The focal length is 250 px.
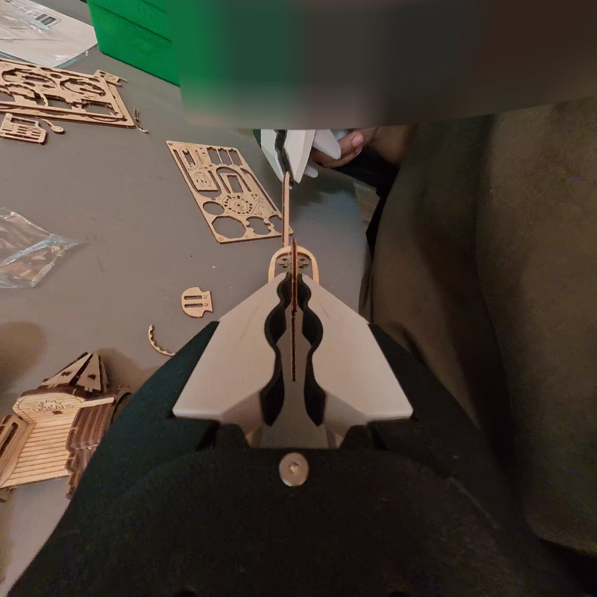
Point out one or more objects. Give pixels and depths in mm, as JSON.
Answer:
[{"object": "cut-out part sheet", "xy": [226, 193], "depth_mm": 284}, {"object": "plastic bag", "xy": [25, 248], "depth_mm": 172}, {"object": "partly built model", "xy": [55, 420], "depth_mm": 118}, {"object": "green box", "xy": [129, 32], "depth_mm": 335}, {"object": "thin wooden strip", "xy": [285, 210], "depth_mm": 174}, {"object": "small wooden assembly", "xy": [293, 262], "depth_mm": 146}]

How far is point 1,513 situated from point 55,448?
0.04 metres

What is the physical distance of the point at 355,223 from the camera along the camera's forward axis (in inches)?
14.13

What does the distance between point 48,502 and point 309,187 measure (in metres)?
0.38

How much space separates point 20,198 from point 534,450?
0.38 m

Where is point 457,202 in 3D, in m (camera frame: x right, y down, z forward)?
(0.131, -0.079, 0.207)

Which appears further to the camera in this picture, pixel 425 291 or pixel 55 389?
pixel 425 291

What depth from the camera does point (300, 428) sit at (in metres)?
0.17

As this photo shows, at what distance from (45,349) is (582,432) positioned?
290 mm

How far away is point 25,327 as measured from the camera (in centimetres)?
14.8

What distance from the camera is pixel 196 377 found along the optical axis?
7.3cm

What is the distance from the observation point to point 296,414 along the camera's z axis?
0.590 feet

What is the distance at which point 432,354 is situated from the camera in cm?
19.7

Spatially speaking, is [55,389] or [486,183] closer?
[55,389]

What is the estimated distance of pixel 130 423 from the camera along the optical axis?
0.202ft

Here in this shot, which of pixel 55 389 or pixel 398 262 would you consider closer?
pixel 55 389

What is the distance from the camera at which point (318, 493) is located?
47 mm

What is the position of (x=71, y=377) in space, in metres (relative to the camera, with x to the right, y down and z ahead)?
(-0.109, 0.038, 0.120)
